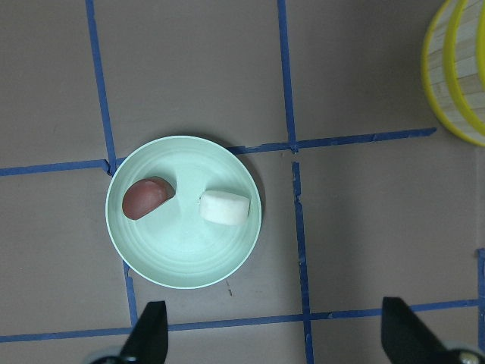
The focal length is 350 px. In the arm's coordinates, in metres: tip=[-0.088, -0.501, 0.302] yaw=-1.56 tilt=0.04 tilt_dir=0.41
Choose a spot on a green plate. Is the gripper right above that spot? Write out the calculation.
Green plate: at (174, 248)
Spot straight below the gripper: (259, 210)
Error right in the picture: about -0.117 m
Error up in the picture: about -0.055 m
Picture right, in the arm's axes = (cos(yaw), sin(yaw)) = (cos(-1.56), sin(-1.56)) = (0.011, -1.000)
Picture up, in the arm's axes = (-sin(yaw), cos(yaw)) = (1.000, 0.011)
Move = error right * picture right + error up * picture up = -0.117 * (0.011, -1.000) + (-0.055) * (1.000, 0.011) = (-0.056, 0.116) m
Goal = tip + move = (-0.088, -0.501) + (-0.056, 0.116) = (-0.144, -0.385) m
Length of the move = sqrt((-0.056)^2 + 0.116^2) = 0.129 m
Lined up (within 0.02 m)? 0.129 >= 0.02, so no
